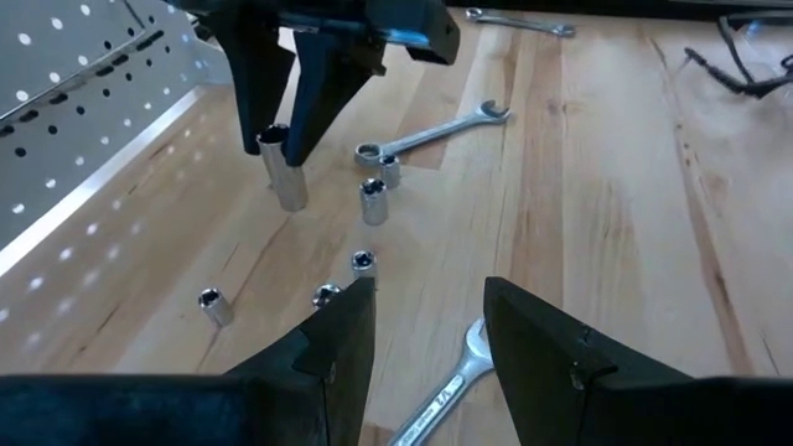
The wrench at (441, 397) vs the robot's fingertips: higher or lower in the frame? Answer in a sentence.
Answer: In the frame, the wrench at (441, 397) appears lower than the robot's fingertips.
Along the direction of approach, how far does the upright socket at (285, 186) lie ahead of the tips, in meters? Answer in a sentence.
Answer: The axial distance from the jaws to the upright socket at (285, 186) is 0.150 meters.
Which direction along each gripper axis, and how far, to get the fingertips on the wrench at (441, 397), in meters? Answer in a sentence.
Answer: Using the gripper's own axes, the move from the fingertips to the wrench at (441, 397) is 0.009 meters to the right, 0.081 meters down and 0.049 meters forward.
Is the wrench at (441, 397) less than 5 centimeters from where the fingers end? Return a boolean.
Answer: False
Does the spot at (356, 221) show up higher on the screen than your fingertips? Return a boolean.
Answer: True.
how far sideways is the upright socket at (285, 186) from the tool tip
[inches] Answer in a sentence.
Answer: The left/right displacement of the upright socket at (285, 186) relative to the tool tip is 3.2 inches to the left.
